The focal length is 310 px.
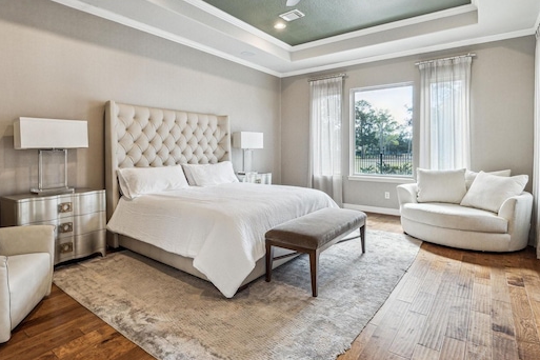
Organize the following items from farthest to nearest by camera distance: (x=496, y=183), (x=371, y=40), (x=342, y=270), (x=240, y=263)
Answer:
(x=371, y=40)
(x=496, y=183)
(x=342, y=270)
(x=240, y=263)

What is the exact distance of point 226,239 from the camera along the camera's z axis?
99.7 inches

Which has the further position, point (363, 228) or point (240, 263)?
point (363, 228)

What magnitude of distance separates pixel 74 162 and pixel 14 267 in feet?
5.35

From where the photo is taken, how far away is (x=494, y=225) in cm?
366

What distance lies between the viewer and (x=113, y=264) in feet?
10.3

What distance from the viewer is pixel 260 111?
20.1ft

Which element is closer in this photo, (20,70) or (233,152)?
(20,70)

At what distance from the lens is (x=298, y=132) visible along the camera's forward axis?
21.3 ft

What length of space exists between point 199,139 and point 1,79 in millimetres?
2474

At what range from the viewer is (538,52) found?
3863mm

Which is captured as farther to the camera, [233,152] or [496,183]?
[233,152]

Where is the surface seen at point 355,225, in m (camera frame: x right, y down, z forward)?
(0.86, 0.46, 3.24)

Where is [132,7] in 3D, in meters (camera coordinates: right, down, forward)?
(-1.59, -1.98, 3.33)

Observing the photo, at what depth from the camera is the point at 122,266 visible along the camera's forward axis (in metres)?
3.10

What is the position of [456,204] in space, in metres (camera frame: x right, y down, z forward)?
(2.49, 0.32, 4.36)

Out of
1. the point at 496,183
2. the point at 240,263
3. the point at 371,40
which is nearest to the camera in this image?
the point at 240,263

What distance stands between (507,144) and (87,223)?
553 cm

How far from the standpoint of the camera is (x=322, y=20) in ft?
14.5

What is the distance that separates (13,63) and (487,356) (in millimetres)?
4452

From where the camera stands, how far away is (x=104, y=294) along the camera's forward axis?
2528 mm

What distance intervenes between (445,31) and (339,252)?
336 centimetres

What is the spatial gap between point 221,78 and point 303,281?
146 inches
